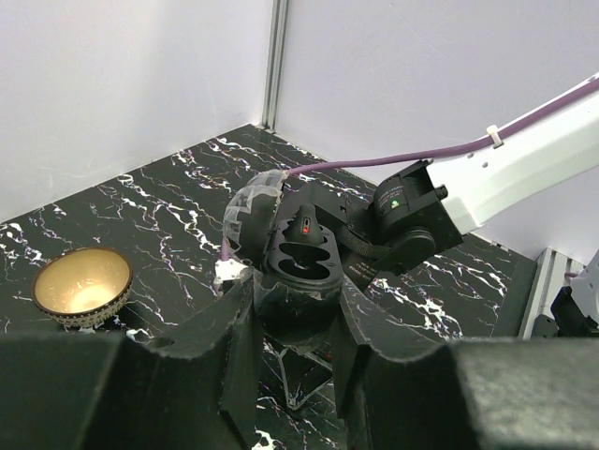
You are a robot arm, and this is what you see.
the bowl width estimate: 11.2 centimeters
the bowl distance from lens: 47.9 centimeters
